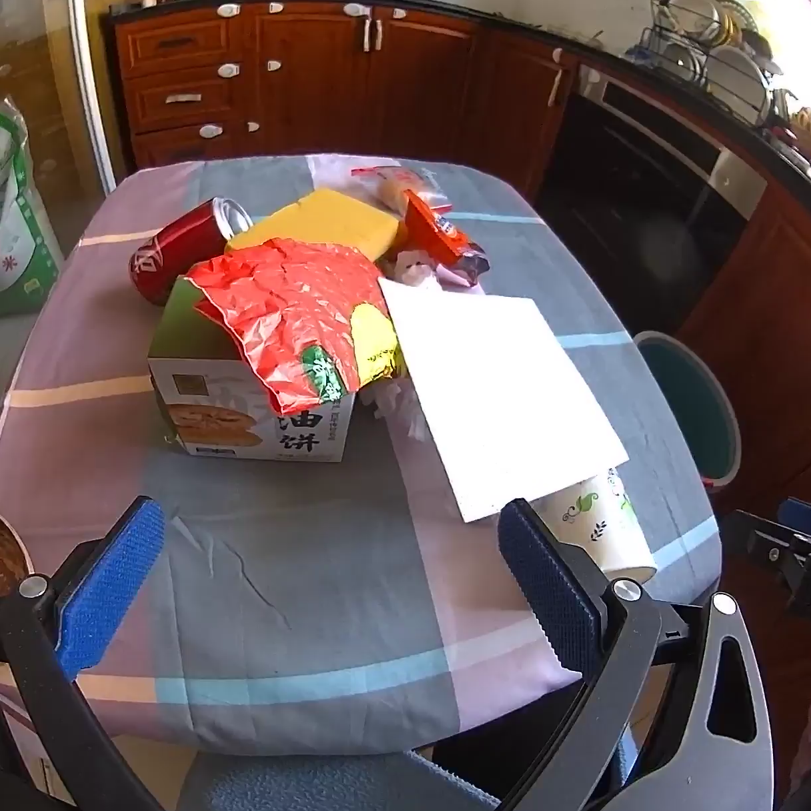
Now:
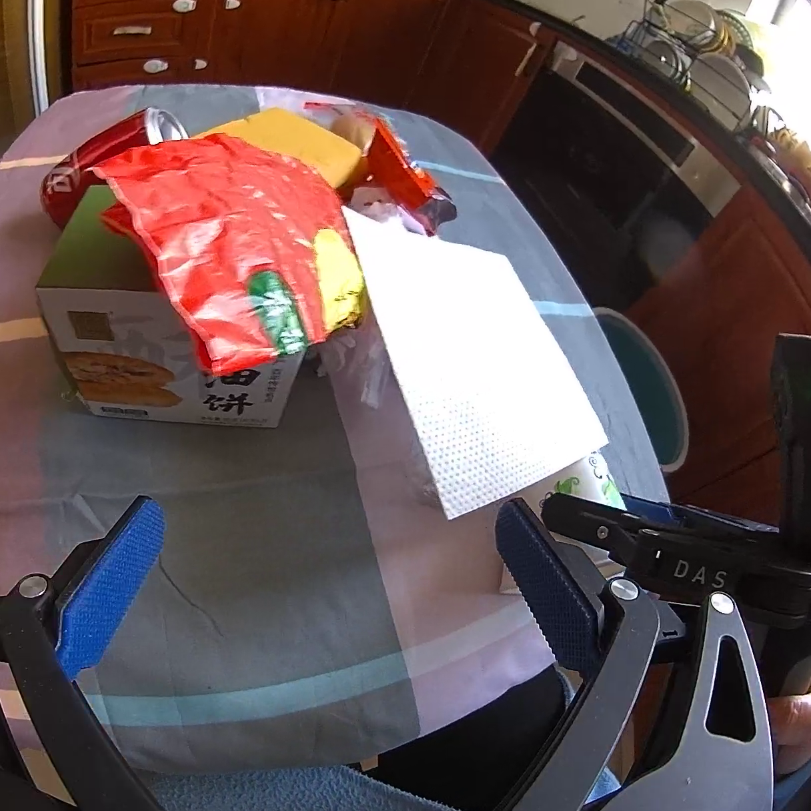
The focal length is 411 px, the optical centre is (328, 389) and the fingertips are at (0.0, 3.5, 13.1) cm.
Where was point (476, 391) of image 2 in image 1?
[494, 422]
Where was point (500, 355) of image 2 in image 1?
[519, 389]
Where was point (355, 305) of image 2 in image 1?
[390, 360]
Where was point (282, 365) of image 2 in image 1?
[338, 410]
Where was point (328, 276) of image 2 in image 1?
[361, 343]
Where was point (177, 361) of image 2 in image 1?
[258, 410]
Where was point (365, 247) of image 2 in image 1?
[399, 311]
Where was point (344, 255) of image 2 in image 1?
[378, 323]
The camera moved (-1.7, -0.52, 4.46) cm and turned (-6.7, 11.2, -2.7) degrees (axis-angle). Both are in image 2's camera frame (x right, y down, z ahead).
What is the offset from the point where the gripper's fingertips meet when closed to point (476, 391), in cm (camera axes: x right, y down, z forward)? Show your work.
Same point in image 1: (494, 422)
Lens distortion: too large to triangulate
Estimated depth ~ 15.9 cm
Right of the camera ~ 6.0 cm
Down from the camera ~ 0.1 cm
From the fingertips = (right, down, depth) - fingertips = (6.0, 0.1, 15.9) - (0.0, 3.5, 13.1) = (6.0, -3.4, 2.8) cm
Between the fingers? no
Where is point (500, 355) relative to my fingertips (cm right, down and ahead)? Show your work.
Same point in image 1: (519, 389)
Lens distortion: too large to triangulate
Estimated depth ~ 17.9 cm
Right of the camera ~ 8.0 cm
Down from the camera ~ -1.6 cm
From the fingertips = (right, down, depth) - fingertips = (8.0, -1.6, 17.9) - (0.0, 3.5, 13.1) = (8.0, -5.1, 4.8) cm
Between the fingers? no
